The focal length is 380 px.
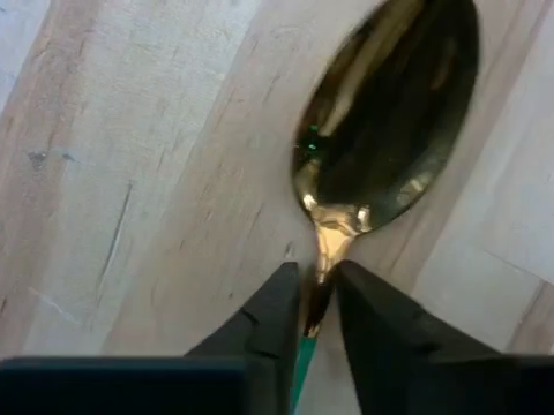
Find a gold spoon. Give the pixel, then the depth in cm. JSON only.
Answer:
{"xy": [390, 110], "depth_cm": 9.9}

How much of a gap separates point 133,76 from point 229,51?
24 millimetres

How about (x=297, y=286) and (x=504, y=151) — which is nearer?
(x=297, y=286)

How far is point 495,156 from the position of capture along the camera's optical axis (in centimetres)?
10.8

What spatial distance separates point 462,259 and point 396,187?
1.27 inches

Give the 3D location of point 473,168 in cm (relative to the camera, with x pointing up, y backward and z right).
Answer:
(1.1, -10.7, 5.7)

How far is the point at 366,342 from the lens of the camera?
7.9 cm

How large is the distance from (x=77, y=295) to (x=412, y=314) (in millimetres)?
80

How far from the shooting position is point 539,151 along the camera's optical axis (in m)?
0.11

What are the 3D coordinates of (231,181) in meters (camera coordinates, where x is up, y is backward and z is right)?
(0.007, -0.098, -0.012)

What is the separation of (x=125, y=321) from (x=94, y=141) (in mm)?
47

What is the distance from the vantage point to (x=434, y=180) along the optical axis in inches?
4.05

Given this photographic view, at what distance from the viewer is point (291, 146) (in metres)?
0.10

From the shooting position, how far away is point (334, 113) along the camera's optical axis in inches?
3.87

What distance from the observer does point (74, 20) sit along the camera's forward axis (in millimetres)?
88

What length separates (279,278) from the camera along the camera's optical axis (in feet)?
0.30
